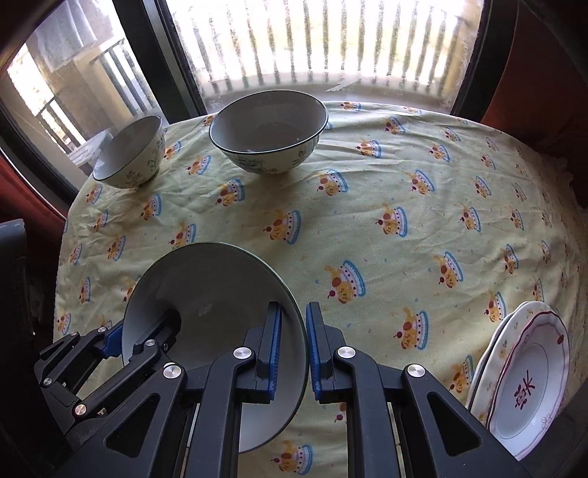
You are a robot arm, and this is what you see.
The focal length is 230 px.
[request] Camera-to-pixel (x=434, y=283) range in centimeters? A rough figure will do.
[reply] 19 centimetres.
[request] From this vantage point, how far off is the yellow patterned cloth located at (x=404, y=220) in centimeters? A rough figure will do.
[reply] 22 centimetres.
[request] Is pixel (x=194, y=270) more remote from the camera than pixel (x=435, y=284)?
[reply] No.
